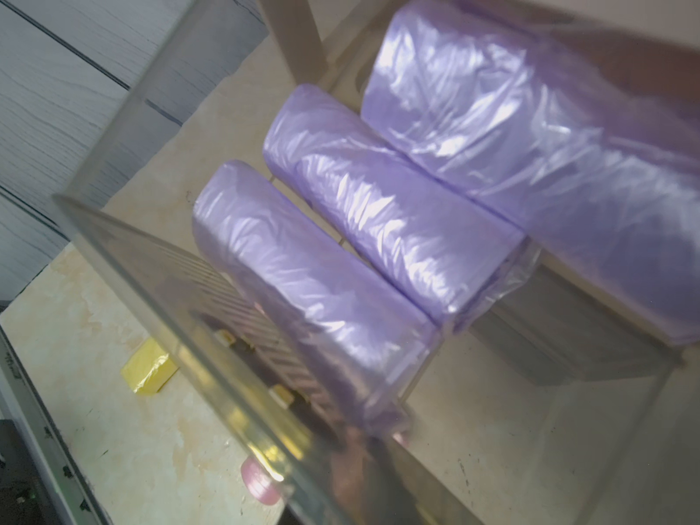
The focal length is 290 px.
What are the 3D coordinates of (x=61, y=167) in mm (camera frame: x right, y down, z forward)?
(-415, -126, 425)

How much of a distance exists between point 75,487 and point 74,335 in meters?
0.150

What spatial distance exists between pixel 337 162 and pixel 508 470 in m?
0.231

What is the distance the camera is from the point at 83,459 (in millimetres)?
272

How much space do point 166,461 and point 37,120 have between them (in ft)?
1.432

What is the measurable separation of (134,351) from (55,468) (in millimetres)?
116

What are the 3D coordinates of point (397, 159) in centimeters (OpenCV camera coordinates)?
(1.4, -2.9, 9.1)

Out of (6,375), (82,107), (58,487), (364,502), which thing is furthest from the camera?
(82,107)

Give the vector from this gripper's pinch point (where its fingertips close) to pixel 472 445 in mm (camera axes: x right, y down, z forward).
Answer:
(91, 72, 121)

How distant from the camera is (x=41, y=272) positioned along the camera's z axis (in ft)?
1.339

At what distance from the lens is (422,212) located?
83mm

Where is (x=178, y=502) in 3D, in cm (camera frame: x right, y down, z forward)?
(-14.6, 19.0, 23.9)

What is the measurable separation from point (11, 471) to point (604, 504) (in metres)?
0.488

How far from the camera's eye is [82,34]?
0.379m

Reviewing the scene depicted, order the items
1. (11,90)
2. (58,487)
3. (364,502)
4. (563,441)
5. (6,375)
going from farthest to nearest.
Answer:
1. (11,90)
2. (6,375)
3. (58,487)
4. (563,441)
5. (364,502)

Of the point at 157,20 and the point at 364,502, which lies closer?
the point at 364,502

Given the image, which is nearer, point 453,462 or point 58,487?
point 453,462

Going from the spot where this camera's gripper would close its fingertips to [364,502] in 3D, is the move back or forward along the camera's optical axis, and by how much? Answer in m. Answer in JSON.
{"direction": "back", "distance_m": 0.035}

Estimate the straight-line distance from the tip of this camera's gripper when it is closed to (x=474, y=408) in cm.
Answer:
16.9

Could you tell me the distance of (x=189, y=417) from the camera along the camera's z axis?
0.266 metres

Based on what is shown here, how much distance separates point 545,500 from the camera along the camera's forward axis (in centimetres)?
19.3

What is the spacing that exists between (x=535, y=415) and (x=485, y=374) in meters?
0.041

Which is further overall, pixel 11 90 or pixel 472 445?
pixel 11 90

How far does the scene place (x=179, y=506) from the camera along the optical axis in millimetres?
238

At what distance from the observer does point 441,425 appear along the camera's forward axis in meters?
0.222

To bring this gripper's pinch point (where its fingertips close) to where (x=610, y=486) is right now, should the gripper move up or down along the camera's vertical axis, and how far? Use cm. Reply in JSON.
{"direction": "down", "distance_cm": 8.3}

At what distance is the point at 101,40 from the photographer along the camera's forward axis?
1.288 ft
